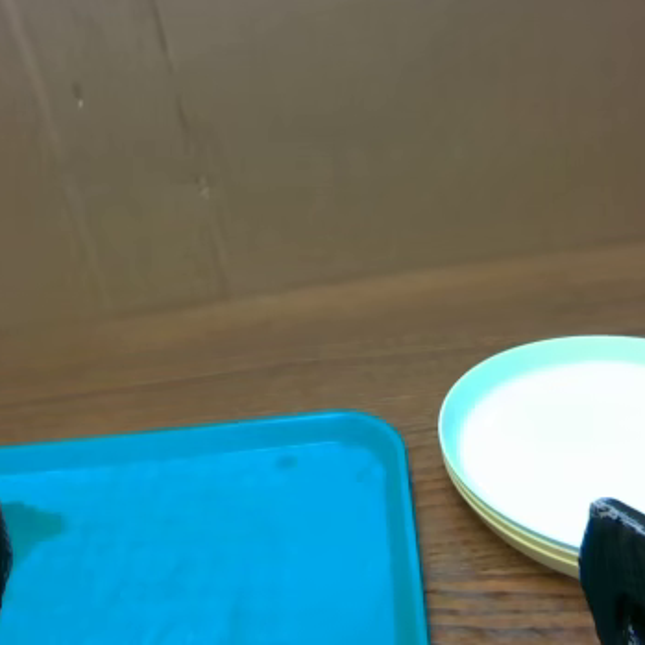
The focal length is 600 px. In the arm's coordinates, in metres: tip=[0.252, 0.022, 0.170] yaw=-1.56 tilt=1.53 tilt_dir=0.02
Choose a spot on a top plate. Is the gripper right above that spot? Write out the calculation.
Top plate: pixel (640, 433)
Spot straight below the gripper: below the picture
Gap right in the picture: about 0.166 m
Gap up in the picture: about 0.207 m
Picture right, in the arm's axes = (cos(yaw), sin(yaw)) = (cos(-1.56), sin(-1.56)) = (0.011, -1.000)
Picture up, in the arm's axes = (-sin(yaw), cos(yaw)) = (1.000, 0.011)
Move = gap right * picture right + gap up * picture up = 0.166 * (0.011, -1.000) + 0.207 * (1.000, 0.011) = (0.209, -0.164) m
Goal = tip + move = (0.252, 0.022) + (0.209, -0.164) = (0.461, -0.142) m
Length of the move = sqrt(0.209^2 + (-0.164)^2) = 0.266 m
Lined up (within 0.02 m)? 0.266 >= 0.02, so no
